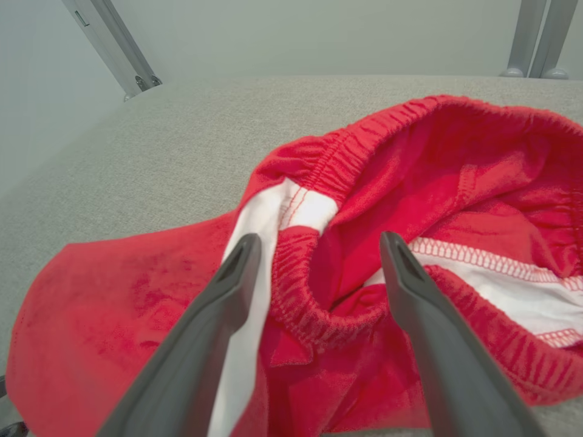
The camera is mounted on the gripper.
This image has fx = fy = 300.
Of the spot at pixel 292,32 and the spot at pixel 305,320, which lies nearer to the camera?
The spot at pixel 305,320 is closest.

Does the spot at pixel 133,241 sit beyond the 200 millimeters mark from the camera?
nope

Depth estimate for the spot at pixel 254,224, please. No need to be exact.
Close to 110 millimeters.

